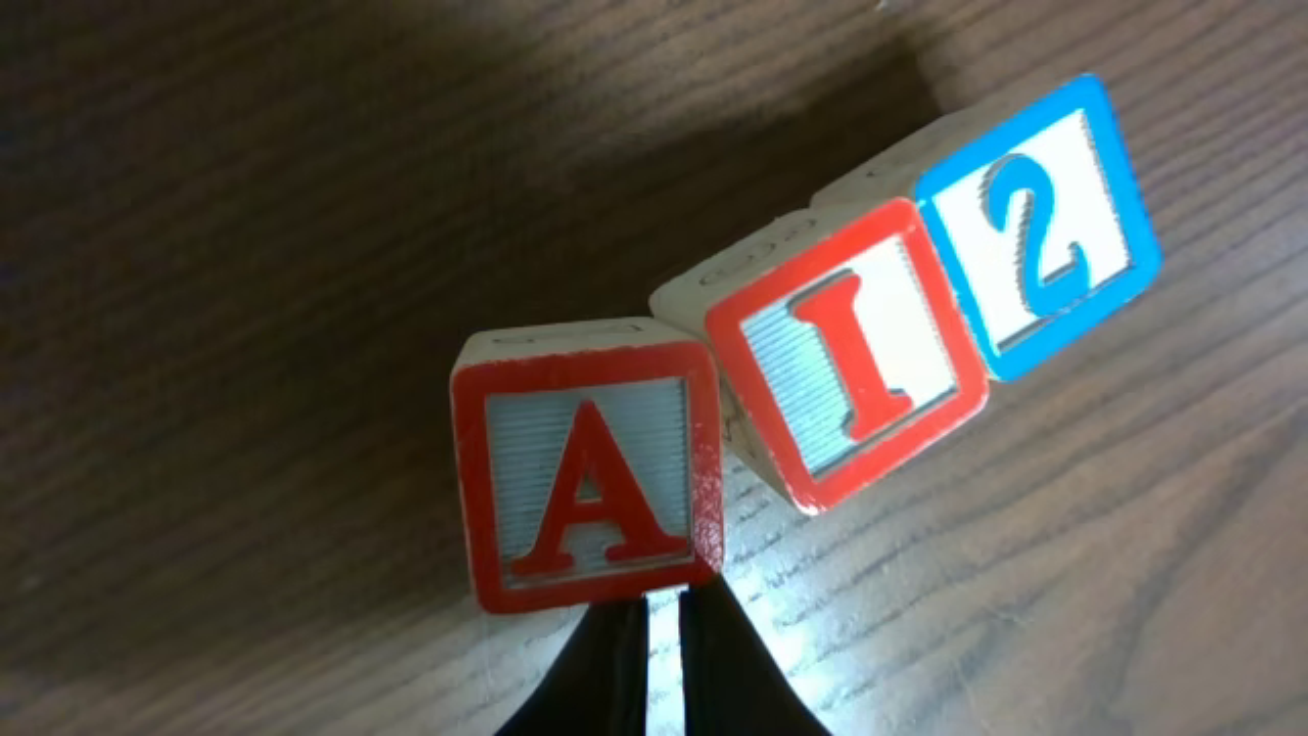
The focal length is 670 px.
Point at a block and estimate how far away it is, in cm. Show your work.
Location: (583, 399)
Edge pixels: (458, 476), (720, 451)
Size in pixels = √((720 − 458)² + (476 − 451)²) = 263 px
Real size ≈ 3.0 cm
Distance = focal length × real size ÷ size in pixels = 670 × 3.0 ÷ 263 = 7.6 cm
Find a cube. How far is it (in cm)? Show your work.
Location: (1029, 201)
Edge pixels: (1001, 124), (1088, 327)
Size in pixels = √((1088 − 1001)² + (327 − 124)²) = 221 px
Real size ≈ 3.0 cm
Distance = focal length × real size ÷ size in pixels = 670 × 3.0 ÷ 221 = 9.1 cm
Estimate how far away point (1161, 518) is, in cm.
13.8
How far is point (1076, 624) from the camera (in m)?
0.137
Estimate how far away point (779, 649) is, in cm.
12.1
